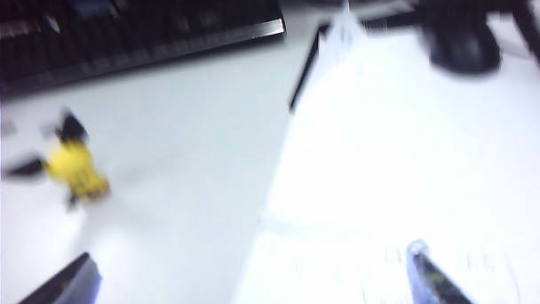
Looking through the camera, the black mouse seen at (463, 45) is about 390 millimetres away.
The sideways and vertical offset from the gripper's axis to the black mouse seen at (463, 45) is 170 millimetres right and 78 millimetres down.
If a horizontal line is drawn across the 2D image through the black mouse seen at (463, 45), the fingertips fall below it.
